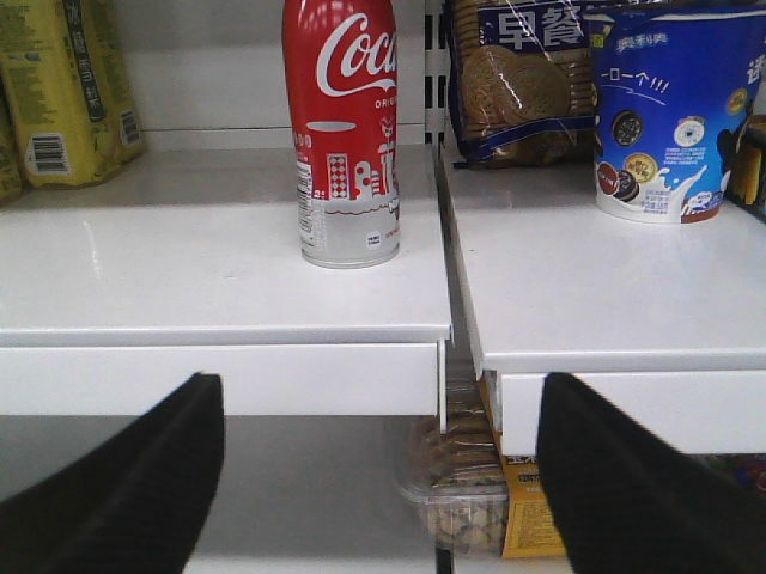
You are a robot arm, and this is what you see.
The left/right displacement of the coke at (339,42) relative to the tool tip is 1.7 cm to the left.
From the viewpoint of this photo, the coke at (339,42) is 24.6 cm away.
The alignment correction needed for the biscuit pack at (67,90) in the gripper's frame is 22.1 cm to the left and 3.7 cm up.
The TCP, moving up or down in the tool frame to center on the coke at (339,42), needs to go 7.0 cm up.
The fingertips would draw level with the biscuit pack at (67,90) after a forward move of 34.2 cm.
